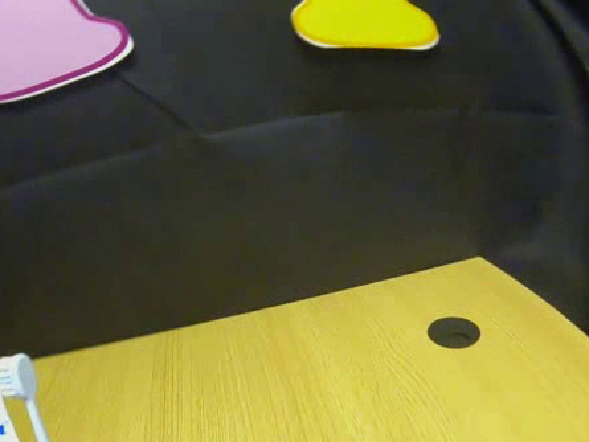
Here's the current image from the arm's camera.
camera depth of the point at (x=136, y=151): 364 mm.
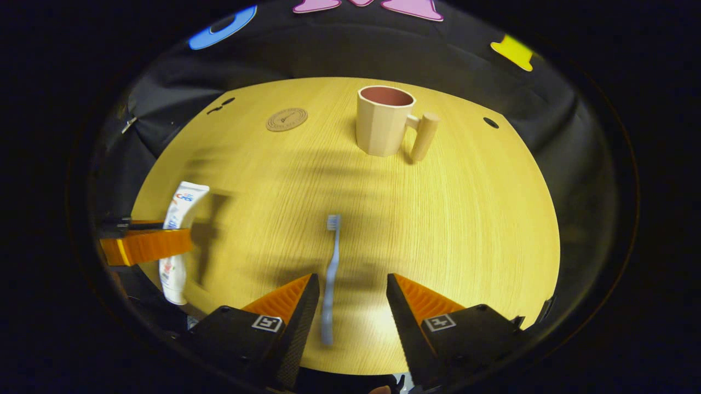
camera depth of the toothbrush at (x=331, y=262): 180 mm.
